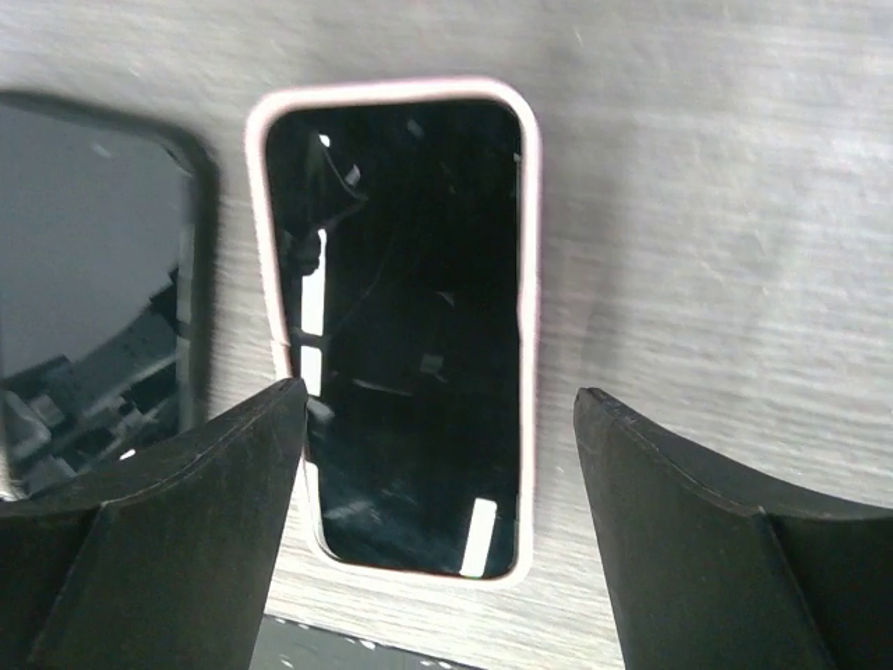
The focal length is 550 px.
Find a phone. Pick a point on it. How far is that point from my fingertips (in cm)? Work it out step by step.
Where the fingertips would meet: at (438, 400), depth ≈ 14.9 cm
Phone: at (395, 189), depth ≈ 14.5 cm
Forward = object depth - fingertip depth = 14.5 - 14.9 = -0.4 cm
Right of the fingertips ≈ -1.1 cm
Down from the fingertips ≈ -5.7 cm
Distance = √(forward² + right² + down²) = √((-0.4)² + (-1.1)² + (-5.7)²) = 5.8 cm
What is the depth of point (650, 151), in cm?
13.7
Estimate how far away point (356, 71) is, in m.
0.142
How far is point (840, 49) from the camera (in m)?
0.123
